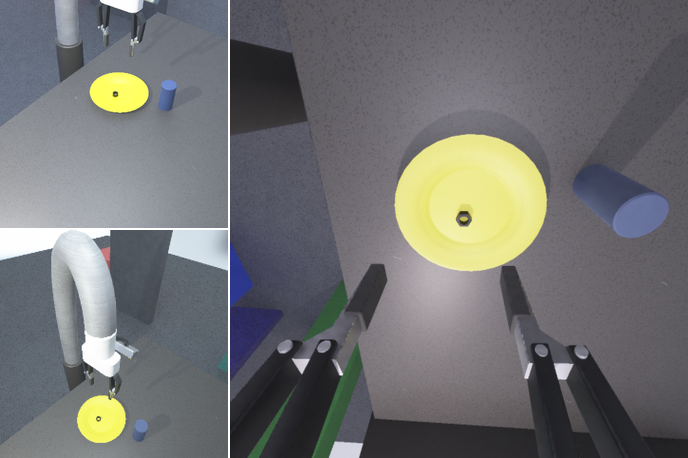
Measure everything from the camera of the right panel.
To be level with the cylinder at pixel (620, 200), the gripper must still advance 5.8 centimeters.
For the fingers to line up with the cylinder at pixel (620, 200), the hand should shift 13.1 centimeters to the right.
For the arm to point straight at the cylinder at pixel (620, 200), its up/down shift in the gripper's own frame is 2.3 centimeters up.
